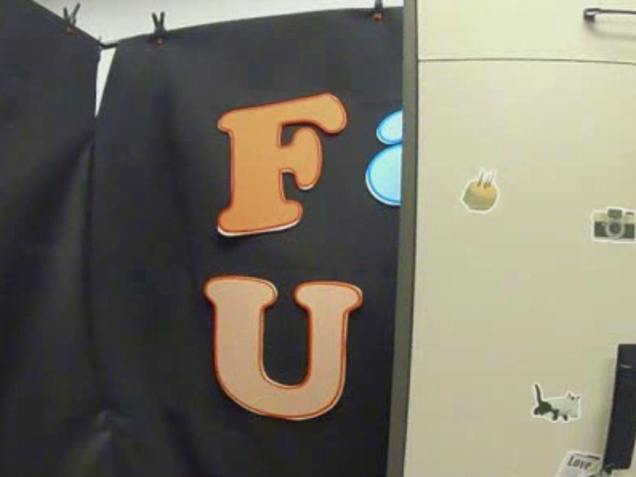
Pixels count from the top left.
Question: Need depth of the pale shoe cabinet at column 574, row 24 from the camera. (Unit: cm) Format: JSON
Answer: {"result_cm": 49.9}

Question: At what distance from the camera does the dark vertical handle at column 625, row 408 appear in cm? Format: JSON
Answer: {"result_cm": 39.6}

Question: depth from camera for the surface at column 539, row 428
(Unit: cm) Format: JSON
Answer: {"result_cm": 45.4}

Question: ok so the surface at column 5, row 333 and the surface at column 207, row 108, which one is further away from the camera in this shot
Format: JSON
Answer: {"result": "surface at column 207, row 108"}

Question: How much distance lies between the dark vertical handle at column 625, row 408 and the pale shoe cabinet at column 574, row 24, point to point in cm? Format: JSON
Answer: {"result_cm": 48.3}

Question: What's the depth to the surface at column 169, row 130 in cm? Format: JSON
Answer: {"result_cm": 117.8}

Question: distance the surface at column 539, row 428 and the surface at column 314, row 196
(Unit: cm) Format: JSON
Answer: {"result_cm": 71.4}

Question: How far apart, point to point, are the surface at column 5, row 333 and the surface at column 252, row 429 in cm? Format: JSON
Answer: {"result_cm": 56.9}

